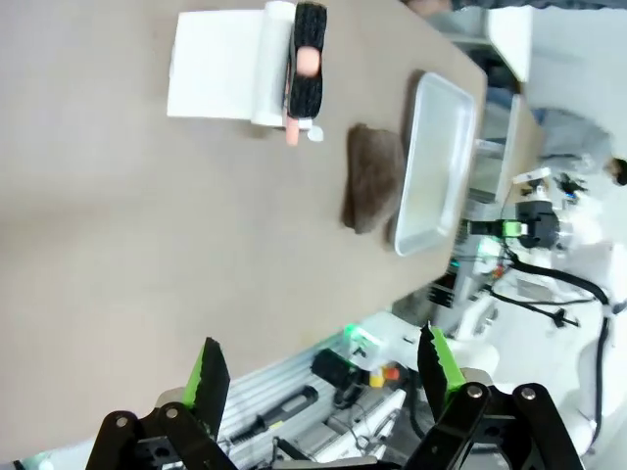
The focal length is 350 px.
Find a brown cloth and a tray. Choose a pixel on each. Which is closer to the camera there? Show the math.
Brown cloth: pixel (375, 151), depth ≈ 52.9 cm
Tray: pixel (443, 124), depth ≈ 71.3 cm
Depths: 52.9 < 71.3
Answer: brown cloth
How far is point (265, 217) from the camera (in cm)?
42.8
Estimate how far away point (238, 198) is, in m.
0.387
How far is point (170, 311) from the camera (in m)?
0.365
